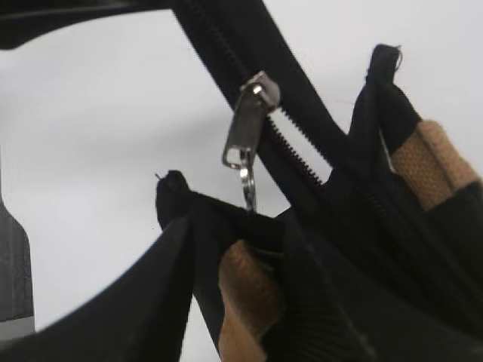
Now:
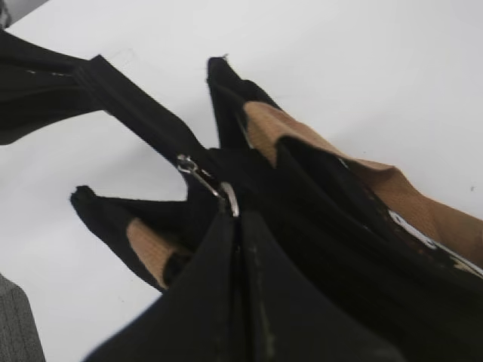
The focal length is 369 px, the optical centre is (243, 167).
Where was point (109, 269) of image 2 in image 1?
[127, 234]
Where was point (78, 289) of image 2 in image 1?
[86, 245]
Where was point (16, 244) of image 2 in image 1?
[29, 174]
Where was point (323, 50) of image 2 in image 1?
[425, 68]
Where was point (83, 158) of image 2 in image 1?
[126, 104]
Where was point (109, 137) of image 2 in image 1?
[160, 90]
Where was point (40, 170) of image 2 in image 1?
[75, 101]
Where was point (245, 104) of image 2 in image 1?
[423, 123]
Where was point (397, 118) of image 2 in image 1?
out of view
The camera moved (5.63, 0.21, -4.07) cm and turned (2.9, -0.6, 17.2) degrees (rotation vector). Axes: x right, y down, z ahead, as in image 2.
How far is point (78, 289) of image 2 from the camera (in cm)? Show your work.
In image 1: (86, 245)
Lens distortion: small
With the camera's turn undone = (86, 245) rotated by (-2.9, 0.6, -17.2) degrees = (121, 307)
Parallax in x = 121 − 78 = 43 px
Pixels from centre = 121 − 243 = -122 px
Depth = (focal length × move right − pixels from centre × move ahead) ÷ parallax = (369 × 5.63 − (-122) × (-4.07)) ÷ 43 = (2077.47 − 496.54) ÷ 43 = 1580.93 ÷ 43 = 36.8 cm
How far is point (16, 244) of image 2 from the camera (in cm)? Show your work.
In image 1: (29, 174)
Lens distortion: small
With the camera's turn undone = (29, 174) rotated by (-2.9, 0.6, -17.2) degrees = (47, 255)
Parallax in x = 47 − 16 = 31 px
Pixels from centre = 47 − 243 = -196 px
Depth = (focal length × move right − pixels from centre × move ahead) ÷ parallax = (369 × 5.63 − (-196) × (-4.07)) ÷ 31 = (2077.47 − 797.72) ÷ 31 = 1279.75 ÷ 31 = 41.3 cm
